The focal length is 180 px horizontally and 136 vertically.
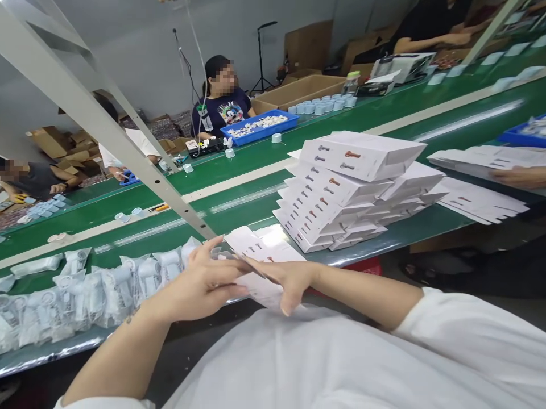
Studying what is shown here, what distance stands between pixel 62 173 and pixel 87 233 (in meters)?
0.982

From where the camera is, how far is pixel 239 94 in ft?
4.411

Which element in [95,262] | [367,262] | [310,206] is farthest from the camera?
[367,262]

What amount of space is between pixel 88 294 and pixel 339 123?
6.351ft

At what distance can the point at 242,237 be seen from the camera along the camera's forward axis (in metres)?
0.706

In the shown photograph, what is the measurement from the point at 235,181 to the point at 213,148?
444 mm

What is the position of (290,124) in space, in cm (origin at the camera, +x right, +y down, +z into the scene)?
(9.3, -68.1, 127.4)

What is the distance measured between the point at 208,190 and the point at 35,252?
1.081m

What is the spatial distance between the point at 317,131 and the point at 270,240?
122.7 centimetres

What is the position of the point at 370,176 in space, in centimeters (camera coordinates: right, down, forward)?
(15.8, -6.5, 40.3)

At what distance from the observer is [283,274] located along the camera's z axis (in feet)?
1.018

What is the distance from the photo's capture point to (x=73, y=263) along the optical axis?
1.839 feet

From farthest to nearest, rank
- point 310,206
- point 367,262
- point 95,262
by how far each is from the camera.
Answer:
point 367,262, point 95,262, point 310,206

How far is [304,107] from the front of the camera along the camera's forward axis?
142.1 centimetres

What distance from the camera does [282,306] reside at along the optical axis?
0.821 feet

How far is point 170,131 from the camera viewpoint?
2577mm

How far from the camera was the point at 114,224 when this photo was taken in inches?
29.67

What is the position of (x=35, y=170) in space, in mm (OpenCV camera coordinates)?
(-1782, -361, 838)

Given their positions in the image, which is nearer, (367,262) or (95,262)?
(95,262)

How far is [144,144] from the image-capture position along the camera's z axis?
1.038 metres

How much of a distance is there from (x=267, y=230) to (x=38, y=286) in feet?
4.241
